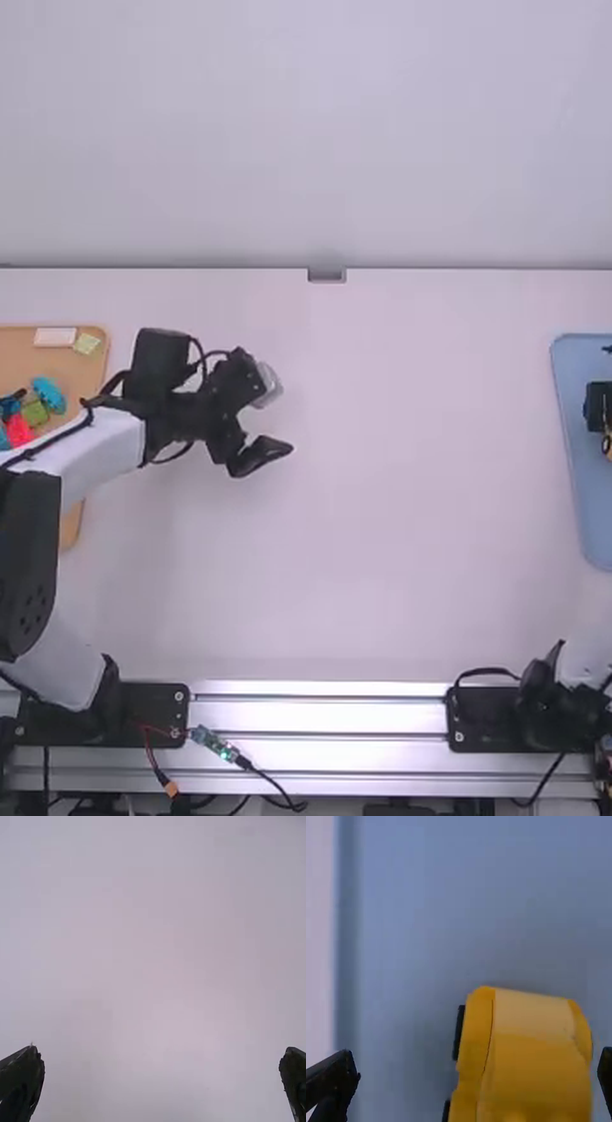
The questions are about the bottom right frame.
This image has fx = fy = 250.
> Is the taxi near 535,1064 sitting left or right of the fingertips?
Right.
